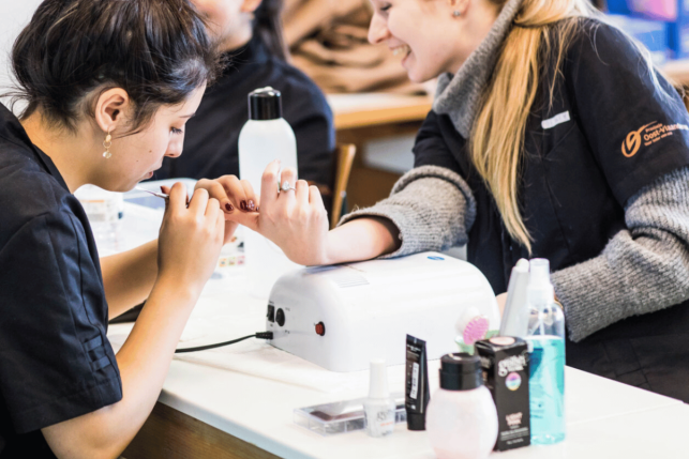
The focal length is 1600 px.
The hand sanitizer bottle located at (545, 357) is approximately three centimetres in width.
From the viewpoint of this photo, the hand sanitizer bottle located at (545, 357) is one hundred forty-eight centimetres away.
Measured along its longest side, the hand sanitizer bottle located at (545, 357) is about seventeen centimetres.
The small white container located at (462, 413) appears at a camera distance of one hundred forty-two centimetres.
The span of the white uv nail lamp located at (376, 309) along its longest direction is twenty-four centimetres.
